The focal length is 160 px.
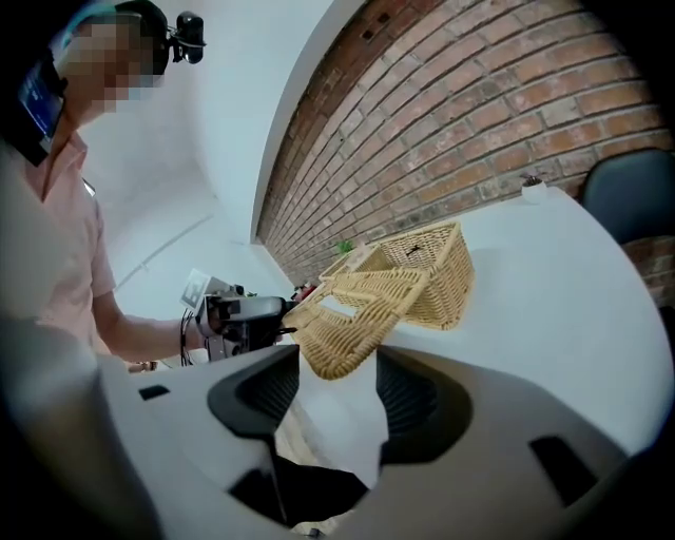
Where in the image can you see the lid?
(348,322)

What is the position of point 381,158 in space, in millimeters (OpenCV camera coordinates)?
(149, -373, 468)

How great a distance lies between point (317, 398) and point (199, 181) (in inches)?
117.47

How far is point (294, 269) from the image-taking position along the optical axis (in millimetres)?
1763

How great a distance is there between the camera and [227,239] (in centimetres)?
195.2

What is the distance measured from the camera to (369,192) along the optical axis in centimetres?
58.4

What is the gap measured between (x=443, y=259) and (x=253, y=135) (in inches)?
36.76

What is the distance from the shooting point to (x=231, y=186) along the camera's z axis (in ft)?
3.944

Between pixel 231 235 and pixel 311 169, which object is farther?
pixel 231 235

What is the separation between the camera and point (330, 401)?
0.664 ft

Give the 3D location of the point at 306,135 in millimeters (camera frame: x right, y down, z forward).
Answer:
(-138, -597, 586)

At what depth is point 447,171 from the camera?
0.359m

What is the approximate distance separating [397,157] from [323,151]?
33.3cm

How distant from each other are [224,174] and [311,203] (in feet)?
3.536

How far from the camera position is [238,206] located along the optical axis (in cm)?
138.0

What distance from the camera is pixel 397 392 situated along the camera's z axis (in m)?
0.085

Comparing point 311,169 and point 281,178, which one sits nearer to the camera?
point 311,169

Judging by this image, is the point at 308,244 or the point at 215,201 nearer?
the point at 308,244
